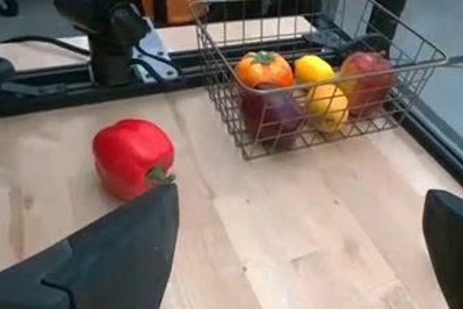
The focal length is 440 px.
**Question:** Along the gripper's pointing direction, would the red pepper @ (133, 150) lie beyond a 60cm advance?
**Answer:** No

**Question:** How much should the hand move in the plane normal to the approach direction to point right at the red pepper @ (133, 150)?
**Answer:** To line the gripper up with the red pepper @ (133, 150) in its own frame, it should move 142mm to the left and 121mm down.

